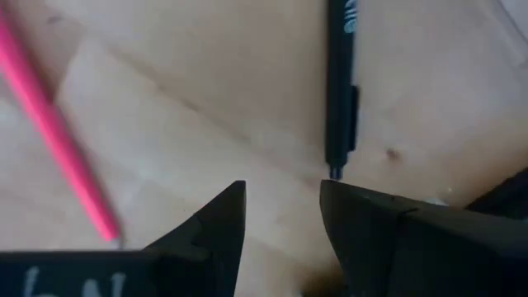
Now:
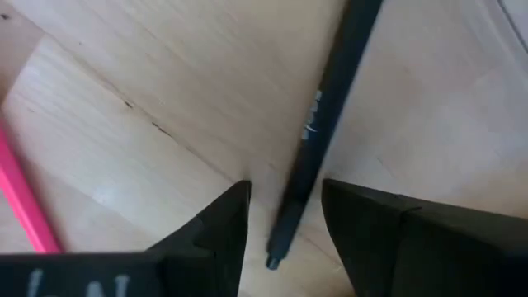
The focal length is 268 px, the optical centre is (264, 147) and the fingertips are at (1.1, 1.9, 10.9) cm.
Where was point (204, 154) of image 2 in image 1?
[230, 126]
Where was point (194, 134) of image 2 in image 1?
[219, 109]
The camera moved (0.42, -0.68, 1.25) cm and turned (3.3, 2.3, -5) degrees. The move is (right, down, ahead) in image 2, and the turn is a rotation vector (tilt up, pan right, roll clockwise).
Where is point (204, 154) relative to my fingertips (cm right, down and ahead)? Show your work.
Match in image 1: (230, 126)
Lens distortion: small
With the camera's turn undone = (230, 126) rotated by (-3.3, -2.3, 5) degrees = (220, 138)
Parallax in x = 220 - 204 = 16 px
Pixels from centre = 220 - 264 = -44 px
Depth = (focal length · move right - pixels from centre · move ahead) / parallax = (268 · 0.42 - (-44) · 1.25) / 16 = (112.56 - (-55)) / 16 = 167.56 / 16 = 10.5 cm
Right of the camera = (x - centre x) · depth / focal length = (204 - 264) · 10.5 / 268 = -2.4 cm
Down from the camera = (y - centre y) · depth / focal length = (154 - 147) · 10.5 / 268 = 0.3 cm
Offset = (right, down, depth) - fingertips = (-2.4, 0.3, 10.5) - (1.1, 1.9, 10.9) = (-3.5, -1.6, -0.4) cm
Between the fingers? maybe
